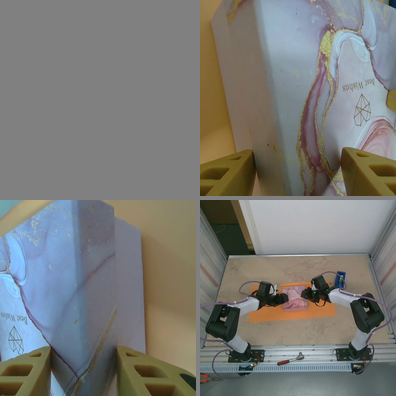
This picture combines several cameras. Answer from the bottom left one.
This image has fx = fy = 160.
<question>0.02 metres forward along the gripper axis — would that still leave it short of the gift box located at (55, 280)?</question>
<answer>No.</answer>
<question>How far should the hand move laterally to line up with the gift box located at (55, 280), in meters? Number only. Use signs: + is right.</question>
<answer>-0.015</answer>
